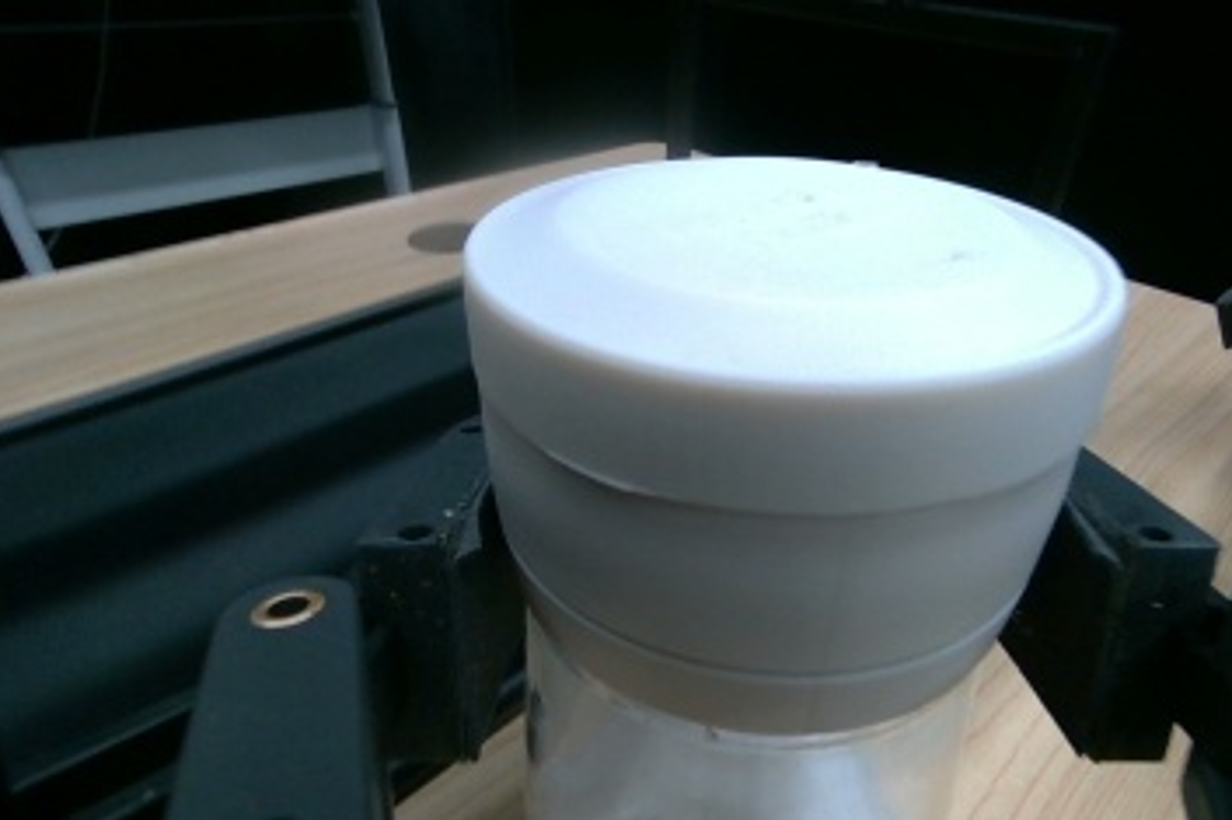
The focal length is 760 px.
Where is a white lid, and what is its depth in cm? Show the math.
Position in the image: (769, 329)
Edge pixels: (472, 334), (1111, 334)
Size in the image = 1111 - 472 = 639 px
Actual size ≈ 5.0 cm
Depth = focal length · actual size / size in the image = 760 · 5.0 / 639 = 5.9 cm
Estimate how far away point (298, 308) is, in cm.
34.2
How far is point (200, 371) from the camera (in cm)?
28.8
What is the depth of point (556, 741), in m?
0.078
